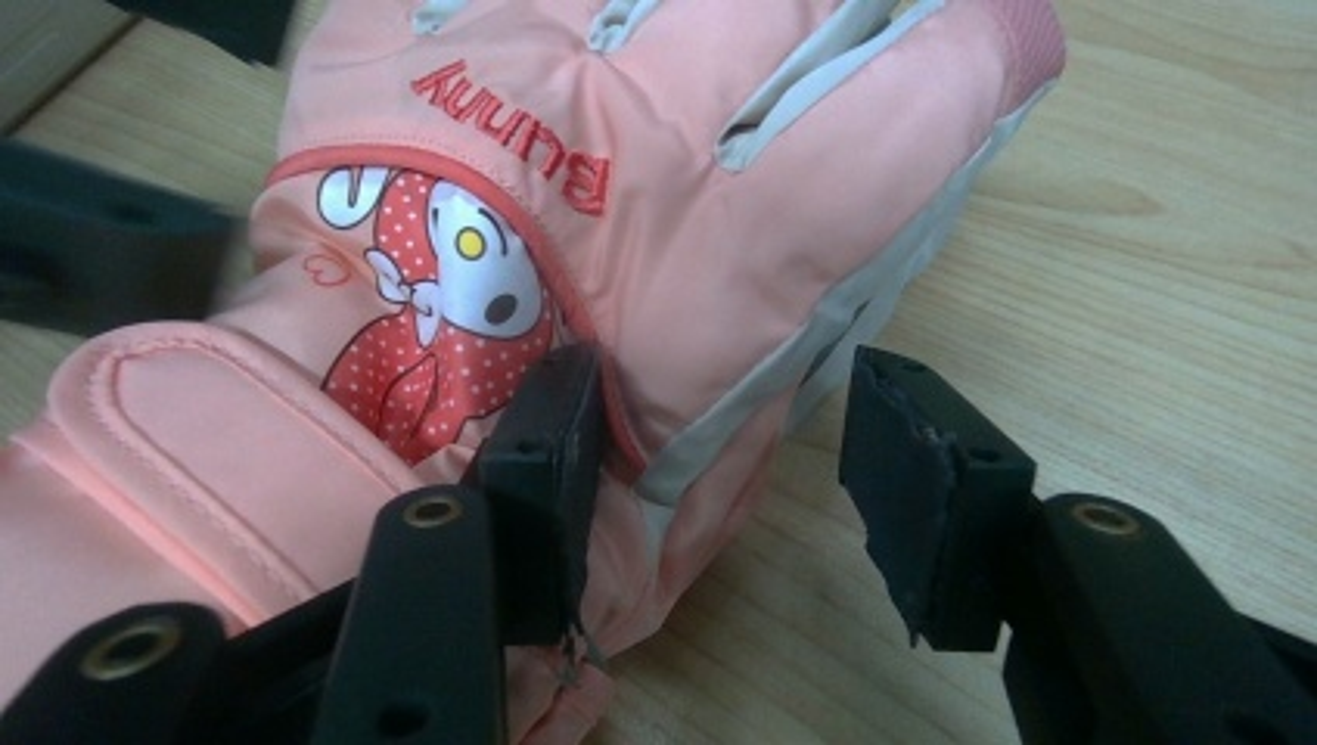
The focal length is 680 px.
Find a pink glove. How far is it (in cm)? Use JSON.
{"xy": [656, 178], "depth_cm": 8.3}
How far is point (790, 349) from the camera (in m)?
0.085
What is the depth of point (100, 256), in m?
0.080
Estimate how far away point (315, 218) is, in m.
0.084
